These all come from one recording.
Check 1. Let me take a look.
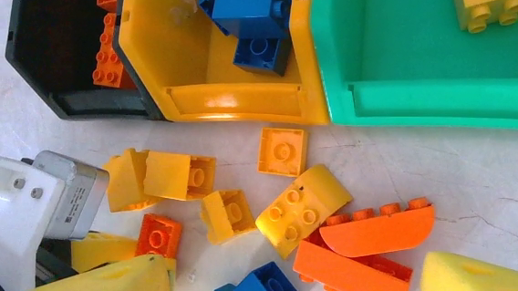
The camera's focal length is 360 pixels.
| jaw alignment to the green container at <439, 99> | right: 2.9in / up: 0.4in |
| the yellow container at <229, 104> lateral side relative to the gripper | left |
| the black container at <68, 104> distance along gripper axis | 8.2in |
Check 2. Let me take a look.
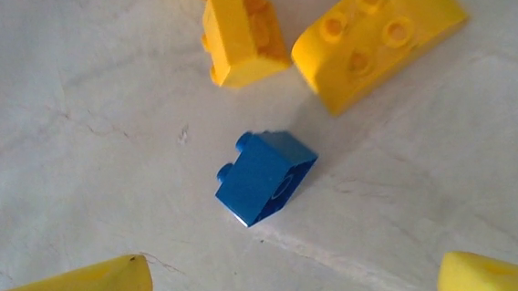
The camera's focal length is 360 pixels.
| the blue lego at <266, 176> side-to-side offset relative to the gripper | left: 0.4in |
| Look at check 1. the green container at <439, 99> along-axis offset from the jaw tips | 4.0in |
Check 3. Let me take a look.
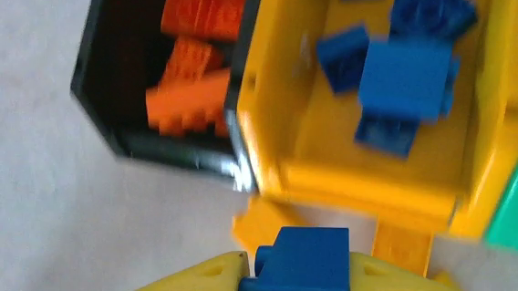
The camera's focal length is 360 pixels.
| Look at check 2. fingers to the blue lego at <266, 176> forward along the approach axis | 1.8in |
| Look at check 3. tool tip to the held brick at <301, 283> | 0.9in |
